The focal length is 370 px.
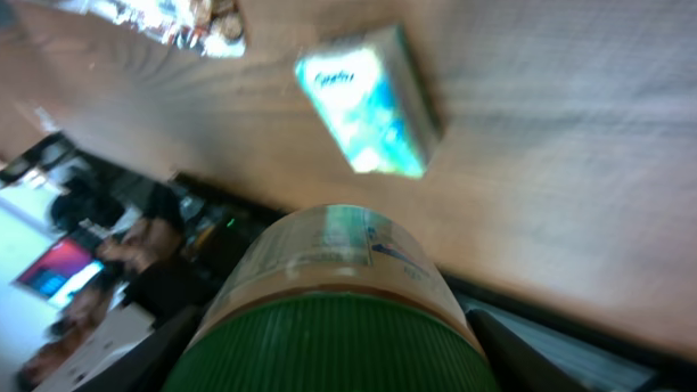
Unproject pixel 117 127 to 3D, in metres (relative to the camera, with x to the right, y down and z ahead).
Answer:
(-0.322, -0.096, 0.509)

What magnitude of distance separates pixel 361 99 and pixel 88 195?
403.3 cm

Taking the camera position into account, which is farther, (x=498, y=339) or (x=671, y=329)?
(x=671, y=329)

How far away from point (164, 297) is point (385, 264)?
1.143ft

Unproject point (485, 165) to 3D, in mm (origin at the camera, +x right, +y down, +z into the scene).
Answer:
(76, -17, 205)

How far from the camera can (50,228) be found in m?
3.46

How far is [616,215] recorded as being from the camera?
0.606ft

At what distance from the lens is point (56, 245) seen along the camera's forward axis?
252.9 centimetres

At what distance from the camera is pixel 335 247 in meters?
0.08

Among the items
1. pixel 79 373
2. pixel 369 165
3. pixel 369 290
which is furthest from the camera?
pixel 79 373

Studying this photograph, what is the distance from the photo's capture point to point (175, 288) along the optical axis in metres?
0.37

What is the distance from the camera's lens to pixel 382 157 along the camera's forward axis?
0.20 metres

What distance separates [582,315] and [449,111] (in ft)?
0.64

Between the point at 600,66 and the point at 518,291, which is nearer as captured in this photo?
the point at 600,66

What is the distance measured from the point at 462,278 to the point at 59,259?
303.7cm

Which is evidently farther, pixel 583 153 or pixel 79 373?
pixel 79 373

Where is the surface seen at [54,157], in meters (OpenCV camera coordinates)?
(-2.749, -0.357, 3.397)

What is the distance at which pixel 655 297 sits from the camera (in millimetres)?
216

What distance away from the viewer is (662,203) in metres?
0.17

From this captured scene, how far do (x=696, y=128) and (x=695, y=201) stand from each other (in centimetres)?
4.1

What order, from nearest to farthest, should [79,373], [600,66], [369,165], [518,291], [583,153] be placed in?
[600,66]
[583,153]
[369,165]
[518,291]
[79,373]

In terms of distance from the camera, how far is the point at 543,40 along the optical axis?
13.9 centimetres

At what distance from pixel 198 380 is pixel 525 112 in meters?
0.16
